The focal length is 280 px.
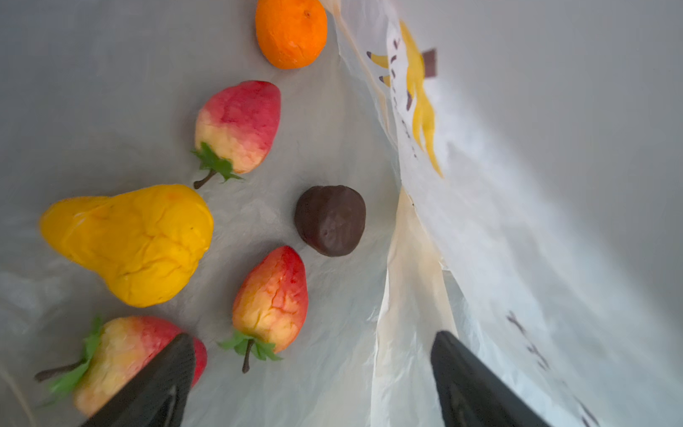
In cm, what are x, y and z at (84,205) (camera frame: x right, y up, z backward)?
(-13.2, 0.4, -13.1)

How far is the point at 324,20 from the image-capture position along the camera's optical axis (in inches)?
8.28

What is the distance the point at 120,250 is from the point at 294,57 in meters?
0.166

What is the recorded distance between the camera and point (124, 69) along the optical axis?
0.156m

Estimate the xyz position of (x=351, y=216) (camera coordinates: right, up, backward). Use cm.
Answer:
(0.6, -0.1, -23.0)

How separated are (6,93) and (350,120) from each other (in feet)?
0.781

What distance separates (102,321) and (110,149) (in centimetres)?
9.8

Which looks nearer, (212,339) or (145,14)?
(145,14)

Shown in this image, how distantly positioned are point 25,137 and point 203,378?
181 mm

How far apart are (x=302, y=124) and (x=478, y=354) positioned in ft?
1.022

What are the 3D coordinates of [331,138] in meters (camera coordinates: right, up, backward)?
(-0.011, 0.067, -0.263)

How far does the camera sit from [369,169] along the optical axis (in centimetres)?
29.9

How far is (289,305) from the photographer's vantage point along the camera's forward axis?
204mm

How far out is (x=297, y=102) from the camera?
0.237m

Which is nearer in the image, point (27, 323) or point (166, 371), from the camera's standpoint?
point (166, 371)

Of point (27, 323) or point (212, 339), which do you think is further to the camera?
point (212, 339)

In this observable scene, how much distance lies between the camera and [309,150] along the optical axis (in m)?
0.249

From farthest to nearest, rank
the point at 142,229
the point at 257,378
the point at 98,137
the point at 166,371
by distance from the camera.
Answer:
1. the point at 257,378
2. the point at 98,137
3. the point at 142,229
4. the point at 166,371

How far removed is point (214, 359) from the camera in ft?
0.690

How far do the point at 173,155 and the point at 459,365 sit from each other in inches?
7.48

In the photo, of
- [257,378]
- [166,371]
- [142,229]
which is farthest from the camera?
[257,378]

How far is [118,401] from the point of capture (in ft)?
0.207

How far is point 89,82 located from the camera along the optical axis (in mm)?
146
